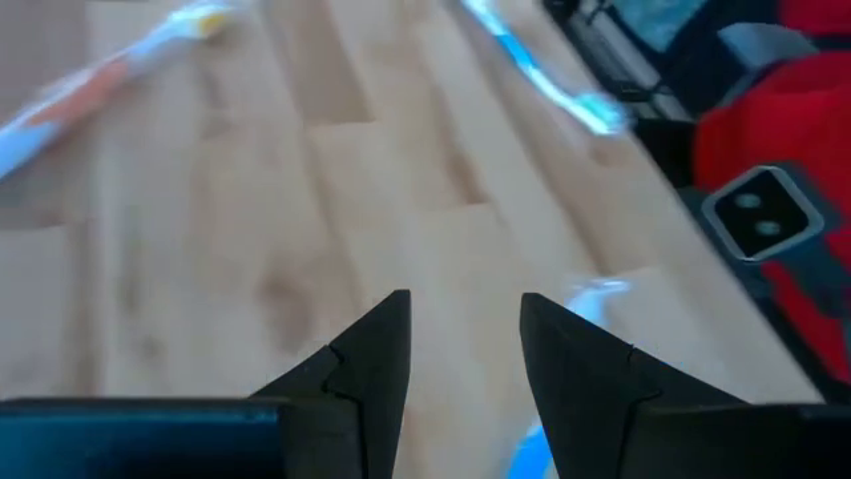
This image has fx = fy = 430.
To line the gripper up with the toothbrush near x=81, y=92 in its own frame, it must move 54 millimetres up.
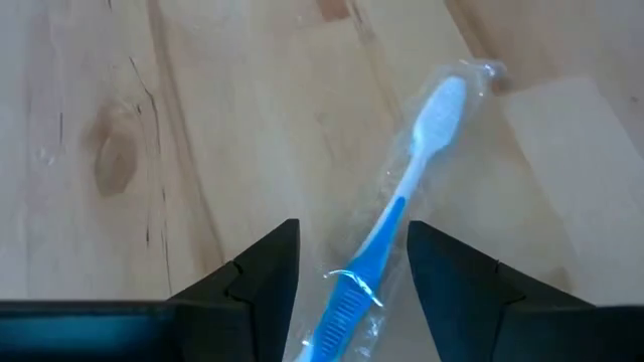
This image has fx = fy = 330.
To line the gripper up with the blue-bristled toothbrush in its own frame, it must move 38 millimetres up.
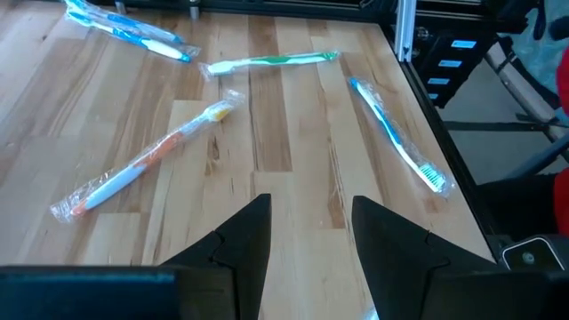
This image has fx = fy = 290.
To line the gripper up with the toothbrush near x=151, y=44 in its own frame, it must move 73 millimetres up.
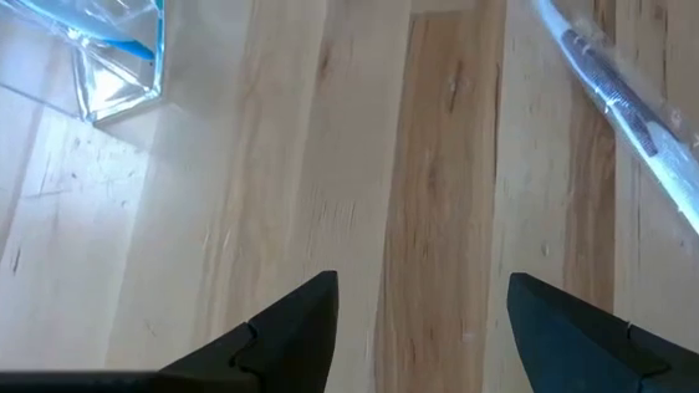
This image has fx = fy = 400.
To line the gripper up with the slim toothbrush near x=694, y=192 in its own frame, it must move 20 millimetres up.
